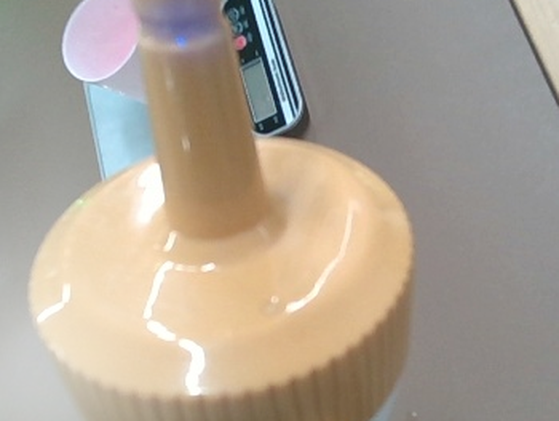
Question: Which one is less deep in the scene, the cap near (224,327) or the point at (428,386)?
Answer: The cap near (224,327) is closer to the camera.

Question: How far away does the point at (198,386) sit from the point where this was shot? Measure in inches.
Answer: Roughly 2.8 inches from the viewpoint.

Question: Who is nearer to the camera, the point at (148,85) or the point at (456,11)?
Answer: That's the point at (148,85).

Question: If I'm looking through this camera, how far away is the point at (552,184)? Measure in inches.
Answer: It's about 16.7 inches away.

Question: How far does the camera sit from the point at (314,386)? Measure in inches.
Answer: The depth is 2.8 inches.

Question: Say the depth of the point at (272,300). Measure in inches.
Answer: About 3.0 inches.

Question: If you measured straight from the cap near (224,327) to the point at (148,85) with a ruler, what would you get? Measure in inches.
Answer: The distance is about 1.2 inches.

